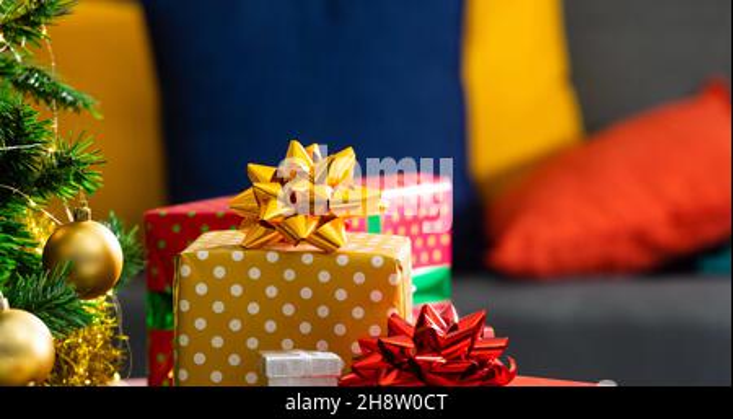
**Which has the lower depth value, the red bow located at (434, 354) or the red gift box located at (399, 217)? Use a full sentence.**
Of the red bow located at (434, 354) and the red gift box located at (399, 217), the shallower in depth is the red bow.

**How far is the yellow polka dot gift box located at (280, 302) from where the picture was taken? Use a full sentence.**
From the lens, the yellow polka dot gift box located at (280, 302) is about 118 cm away.

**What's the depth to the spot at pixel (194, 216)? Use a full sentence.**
The spot at pixel (194, 216) lies at roughly 135 cm from the camera.

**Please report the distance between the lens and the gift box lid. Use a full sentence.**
The camera is separated from the gift box lid by 113 cm.

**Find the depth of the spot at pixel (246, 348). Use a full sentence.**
Seen from the camera, the spot at pixel (246, 348) lies at a depth of 118 cm.

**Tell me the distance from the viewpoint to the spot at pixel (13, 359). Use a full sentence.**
Relative to the camera, the spot at pixel (13, 359) sits at a depth of 106 cm.

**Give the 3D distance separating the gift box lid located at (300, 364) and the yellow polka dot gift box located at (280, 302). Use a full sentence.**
The vector from the gift box lid located at (300, 364) to the yellow polka dot gift box located at (280, 302) has a length of 6 cm.

